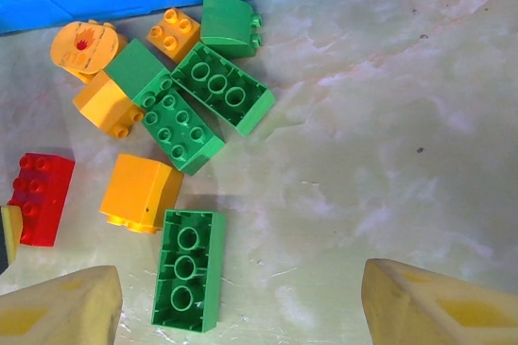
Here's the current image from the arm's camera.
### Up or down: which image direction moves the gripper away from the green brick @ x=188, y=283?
up

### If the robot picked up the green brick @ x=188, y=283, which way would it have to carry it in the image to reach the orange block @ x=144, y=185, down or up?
up

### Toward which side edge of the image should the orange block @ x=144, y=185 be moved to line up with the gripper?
right

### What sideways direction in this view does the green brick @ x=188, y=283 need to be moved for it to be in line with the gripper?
right

